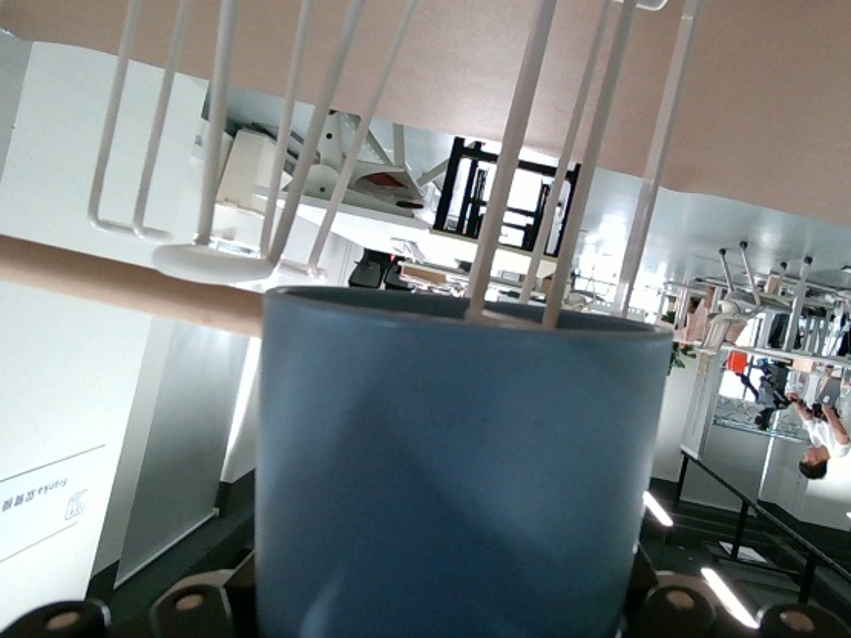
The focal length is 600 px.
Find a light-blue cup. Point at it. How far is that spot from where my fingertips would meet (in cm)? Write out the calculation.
Where the fingertips would meet: pixel (458, 525), depth ~ 16.4 cm
Light-blue cup: pixel (454, 466), depth ~ 8.4 cm
Forward = object depth - fingertip depth = 8.4 - 16.4 = -8.0 cm
Right of the fingertips ~ 0.5 cm
Down from the fingertips ~ -3.9 cm
Distance = sqrt(forward**2 + right**2 + down**2) = sqrt((-8.0)**2 + 0.5**2 + (-3.9)**2) = 8.9 cm
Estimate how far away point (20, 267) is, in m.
0.169
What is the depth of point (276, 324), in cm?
9.6
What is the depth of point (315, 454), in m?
0.089
